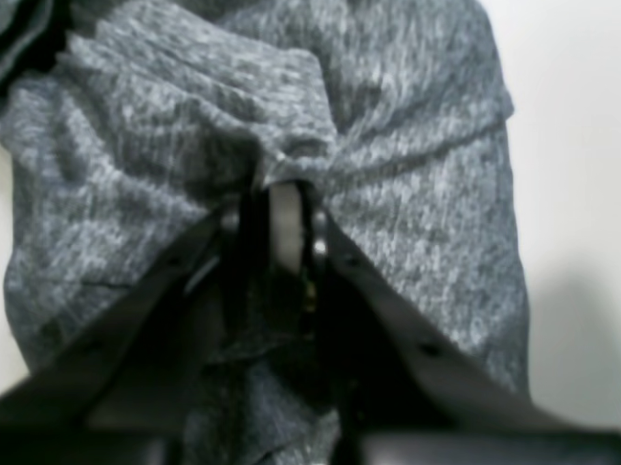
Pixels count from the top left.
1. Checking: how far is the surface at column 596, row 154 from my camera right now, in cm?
The z-distance from the camera to the surface at column 596, row 154 is 16.2 cm.
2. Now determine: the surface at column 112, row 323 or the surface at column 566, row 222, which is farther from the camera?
Of the surface at column 112, row 323 and the surface at column 566, row 222, the one farther from the camera is the surface at column 566, row 222.
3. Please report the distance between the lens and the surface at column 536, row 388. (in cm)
The surface at column 536, row 388 lies at roughly 16.2 cm from the camera.
